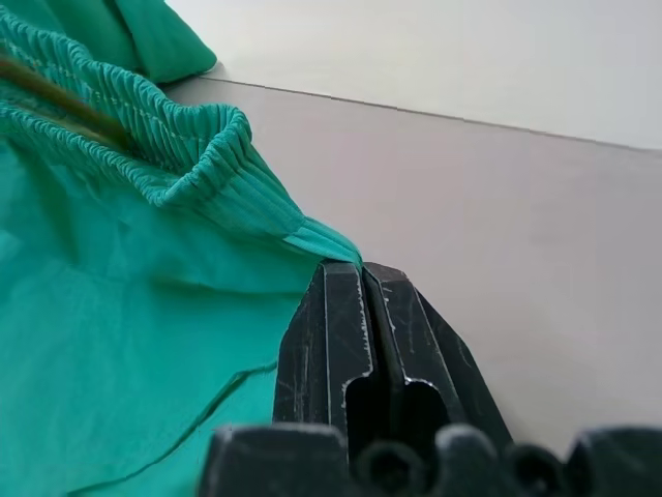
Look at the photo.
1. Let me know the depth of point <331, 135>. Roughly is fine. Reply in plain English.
In camera coordinates, point <331, 135> has a depth of 25 cm.
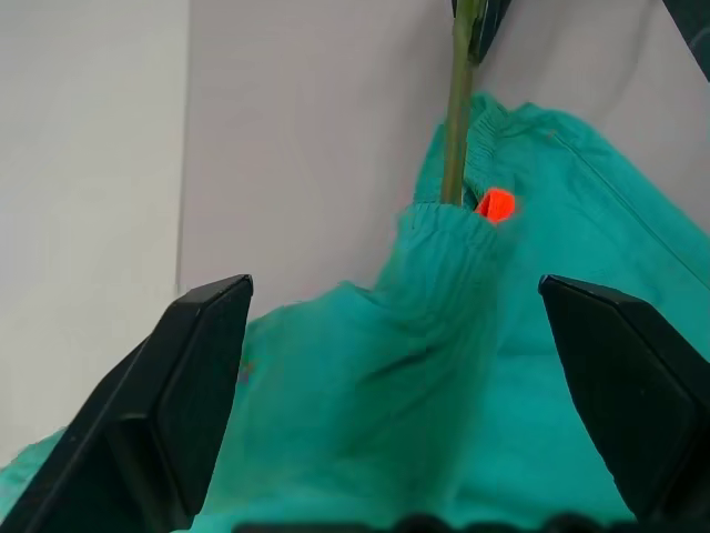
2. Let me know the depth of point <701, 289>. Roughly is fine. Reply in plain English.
In camera coordinates, point <701, 289> has a depth of 23 cm.
